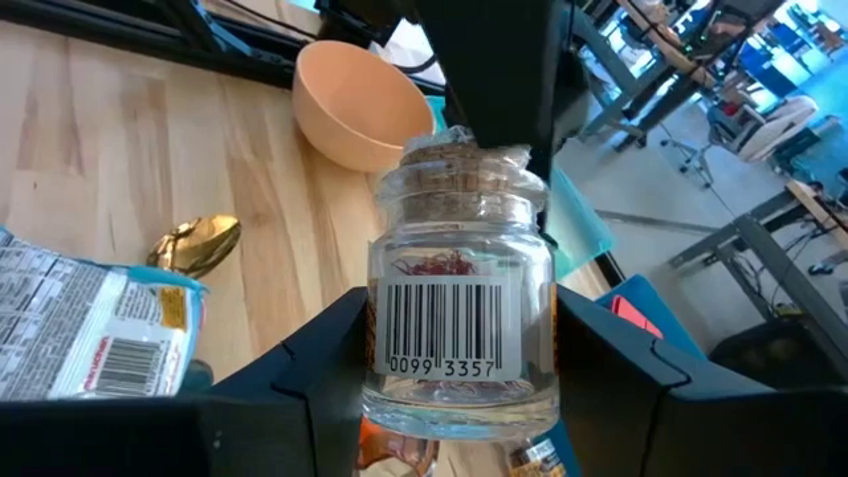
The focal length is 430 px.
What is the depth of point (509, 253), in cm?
8.0
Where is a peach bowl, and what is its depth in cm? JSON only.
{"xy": [365, 102], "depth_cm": 48.6}
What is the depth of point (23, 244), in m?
0.215
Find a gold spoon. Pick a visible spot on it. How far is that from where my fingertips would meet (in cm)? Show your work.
Where the fingertips would meet: at (464, 308), depth ≈ 10.9 cm
Gold spoon: at (192, 245), depth ≈ 29.1 cm
Forward = object depth − fingertip depth = 29.1 − 10.9 = 18.2 cm
Right of the fingertips ≈ -16.6 cm
Down from the fingertips ≈ -1.1 cm
Total distance = √(forward² + right² + down²) = √(18.2² + (-16.6)² + (-1.1)²) = 24.7 cm
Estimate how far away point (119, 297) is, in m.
0.228
